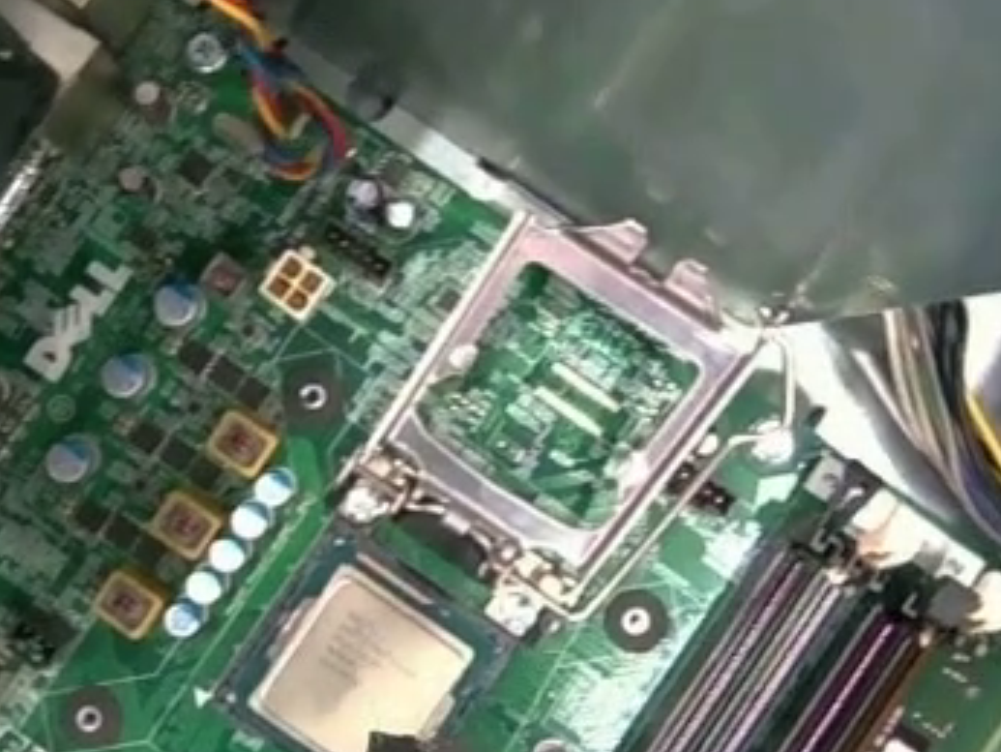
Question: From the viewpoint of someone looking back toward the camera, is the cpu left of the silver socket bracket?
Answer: no

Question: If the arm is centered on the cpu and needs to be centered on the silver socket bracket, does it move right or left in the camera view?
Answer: right

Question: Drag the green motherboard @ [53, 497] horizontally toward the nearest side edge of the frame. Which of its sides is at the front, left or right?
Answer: left

